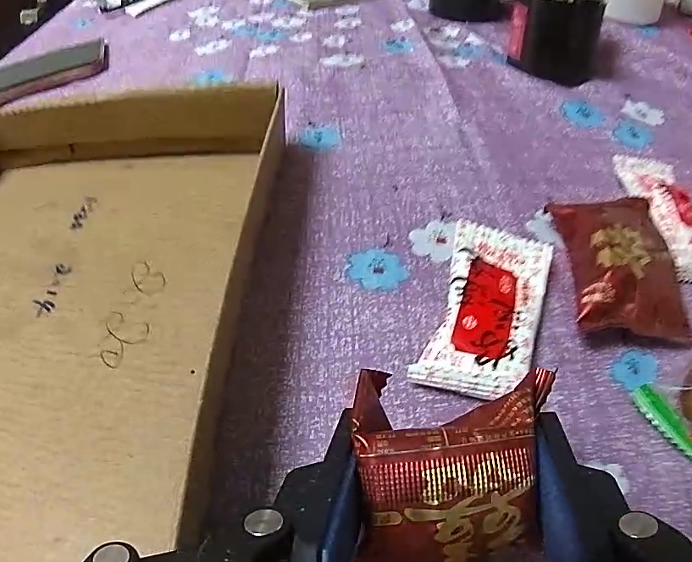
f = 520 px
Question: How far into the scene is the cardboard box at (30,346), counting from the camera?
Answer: I'd estimate 18.2cm.

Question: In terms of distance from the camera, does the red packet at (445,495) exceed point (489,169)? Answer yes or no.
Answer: no

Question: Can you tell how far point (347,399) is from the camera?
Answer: Approximately 16.6cm.

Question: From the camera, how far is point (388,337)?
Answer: Looks like 18.1cm.

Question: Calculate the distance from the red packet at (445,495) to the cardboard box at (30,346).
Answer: Around 17.3cm, point to point.

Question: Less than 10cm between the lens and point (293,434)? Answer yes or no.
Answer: no

